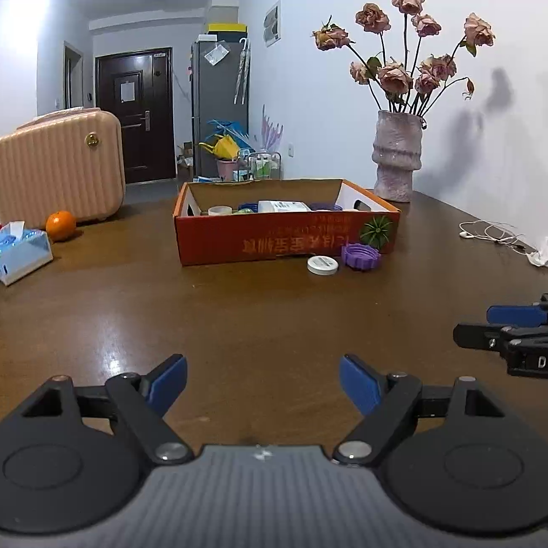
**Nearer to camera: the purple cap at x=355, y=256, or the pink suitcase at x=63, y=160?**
The purple cap is closer.

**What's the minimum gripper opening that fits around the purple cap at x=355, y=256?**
Something like 55 mm.

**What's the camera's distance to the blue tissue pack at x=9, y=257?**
Close to 365 mm.

